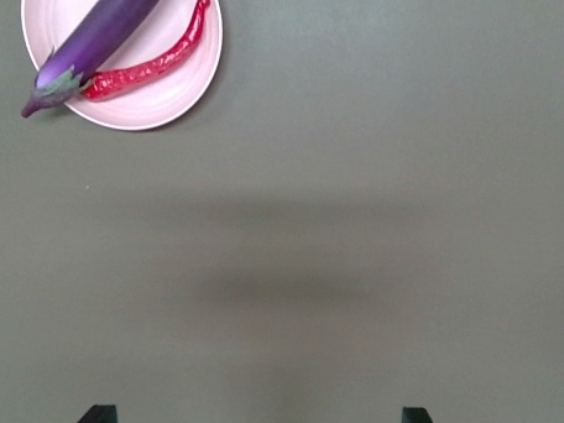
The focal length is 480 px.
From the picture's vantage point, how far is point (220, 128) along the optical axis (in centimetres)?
53.3

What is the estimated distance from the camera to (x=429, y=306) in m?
0.576

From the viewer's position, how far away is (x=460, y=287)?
568mm

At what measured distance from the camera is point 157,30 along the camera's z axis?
510mm

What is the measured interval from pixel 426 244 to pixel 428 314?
9.2 centimetres

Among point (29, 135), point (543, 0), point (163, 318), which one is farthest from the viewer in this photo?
point (163, 318)

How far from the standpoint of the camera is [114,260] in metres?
0.575

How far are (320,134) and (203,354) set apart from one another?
310mm

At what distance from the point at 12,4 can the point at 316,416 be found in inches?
23.43

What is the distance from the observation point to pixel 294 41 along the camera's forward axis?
0.508 meters

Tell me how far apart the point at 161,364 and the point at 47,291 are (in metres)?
0.167

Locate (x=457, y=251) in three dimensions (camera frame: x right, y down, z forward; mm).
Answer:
(206, 48, 558)

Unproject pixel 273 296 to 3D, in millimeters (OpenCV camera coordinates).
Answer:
(-10, 103, 580)

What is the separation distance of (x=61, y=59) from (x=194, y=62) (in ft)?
0.421

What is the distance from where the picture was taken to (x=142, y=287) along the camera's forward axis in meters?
0.583

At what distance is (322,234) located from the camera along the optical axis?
21.98 inches

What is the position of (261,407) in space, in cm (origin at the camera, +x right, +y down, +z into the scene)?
(-2.7, 25.9, 62.0)

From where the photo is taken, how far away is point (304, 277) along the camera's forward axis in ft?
1.878

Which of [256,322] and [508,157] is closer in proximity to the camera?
[508,157]

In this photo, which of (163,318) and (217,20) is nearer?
(217,20)

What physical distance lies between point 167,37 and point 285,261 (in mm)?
277

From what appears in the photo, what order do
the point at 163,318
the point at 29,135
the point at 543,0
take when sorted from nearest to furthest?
the point at 543,0 < the point at 29,135 < the point at 163,318

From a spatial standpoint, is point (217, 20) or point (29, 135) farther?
point (29, 135)
